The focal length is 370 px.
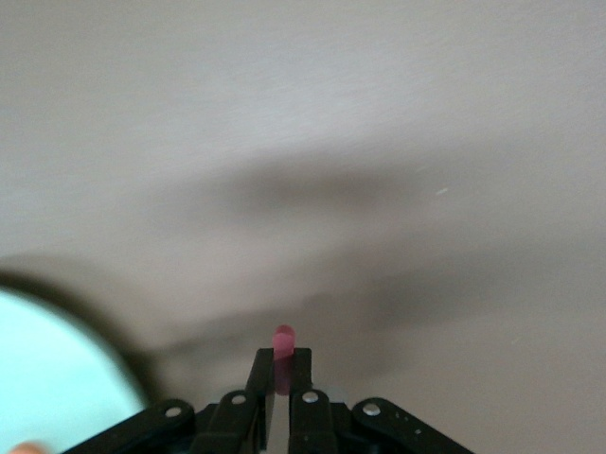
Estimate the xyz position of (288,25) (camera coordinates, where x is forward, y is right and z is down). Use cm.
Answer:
(16.6, -0.8, -9.4)

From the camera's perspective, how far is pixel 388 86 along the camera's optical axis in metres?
0.171

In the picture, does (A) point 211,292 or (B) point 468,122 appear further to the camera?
(A) point 211,292

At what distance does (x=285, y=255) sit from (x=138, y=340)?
9.4 centimetres

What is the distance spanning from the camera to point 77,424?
20.5 cm

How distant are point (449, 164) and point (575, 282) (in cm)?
9.3

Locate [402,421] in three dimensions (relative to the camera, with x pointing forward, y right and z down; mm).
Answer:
(103, 28, 54)

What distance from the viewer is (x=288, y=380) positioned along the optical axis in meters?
0.149

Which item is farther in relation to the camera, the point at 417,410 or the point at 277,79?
the point at 417,410

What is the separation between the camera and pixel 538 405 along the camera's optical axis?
0.206 metres

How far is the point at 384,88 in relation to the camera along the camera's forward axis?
171 mm

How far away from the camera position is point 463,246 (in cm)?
18.7

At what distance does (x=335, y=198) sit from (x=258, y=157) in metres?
0.043

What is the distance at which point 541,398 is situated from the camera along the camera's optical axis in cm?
20.5

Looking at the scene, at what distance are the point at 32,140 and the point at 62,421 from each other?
15.4cm

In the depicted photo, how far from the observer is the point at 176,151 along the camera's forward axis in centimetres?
17.9
